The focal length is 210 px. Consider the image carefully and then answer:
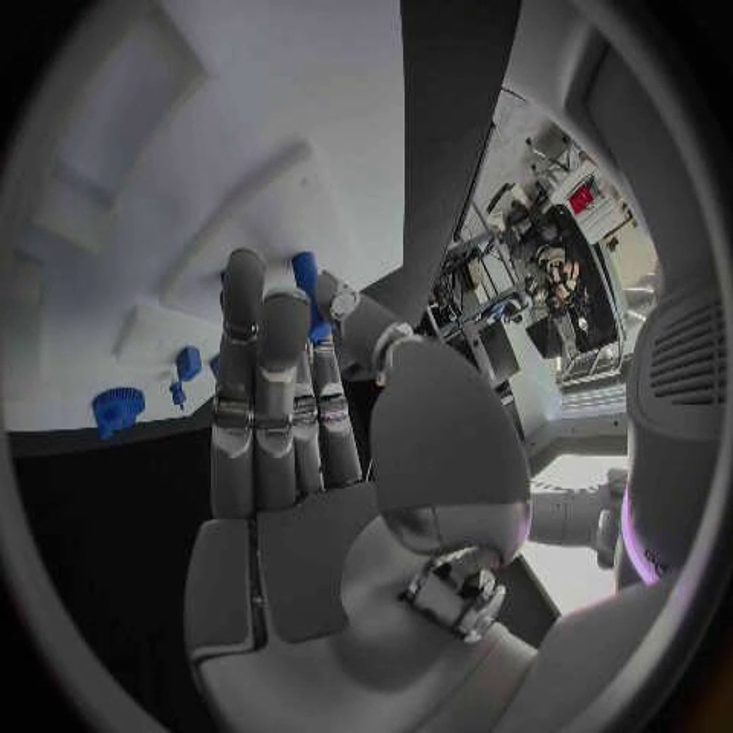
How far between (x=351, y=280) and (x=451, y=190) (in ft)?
0.384

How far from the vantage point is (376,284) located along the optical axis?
247 millimetres

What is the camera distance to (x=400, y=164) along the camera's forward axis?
0.334 ft

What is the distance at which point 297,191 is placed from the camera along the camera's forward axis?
8.8cm

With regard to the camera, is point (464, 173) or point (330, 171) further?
point (464, 173)

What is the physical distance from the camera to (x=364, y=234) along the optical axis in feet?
0.487

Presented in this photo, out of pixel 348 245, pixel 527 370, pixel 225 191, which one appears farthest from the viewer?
pixel 527 370

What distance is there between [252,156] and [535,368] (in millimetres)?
4230

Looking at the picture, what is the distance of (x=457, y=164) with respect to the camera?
11.9cm

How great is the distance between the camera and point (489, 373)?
1104 millimetres

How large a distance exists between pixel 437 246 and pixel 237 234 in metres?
0.222

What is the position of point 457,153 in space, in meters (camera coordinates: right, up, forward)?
(0.070, 0.124, 0.109)

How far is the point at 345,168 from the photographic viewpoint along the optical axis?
91mm

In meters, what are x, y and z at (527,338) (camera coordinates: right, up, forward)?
(2.930, 0.385, 2.895)

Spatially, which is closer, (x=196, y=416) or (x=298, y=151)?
(x=298, y=151)

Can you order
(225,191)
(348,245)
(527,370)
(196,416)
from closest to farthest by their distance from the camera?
1. (225,191)
2. (348,245)
3. (196,416)
4. (527,370)

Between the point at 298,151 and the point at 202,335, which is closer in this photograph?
the point at 298,151

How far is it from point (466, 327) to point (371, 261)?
3.870 ft

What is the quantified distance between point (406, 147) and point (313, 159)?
0.196 feet

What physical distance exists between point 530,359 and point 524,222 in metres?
2.015

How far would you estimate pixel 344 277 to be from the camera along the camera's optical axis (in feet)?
0.617

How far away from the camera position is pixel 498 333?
118.1 cm

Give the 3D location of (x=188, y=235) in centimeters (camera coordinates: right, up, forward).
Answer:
(-8.5, 5.1, 7.2)
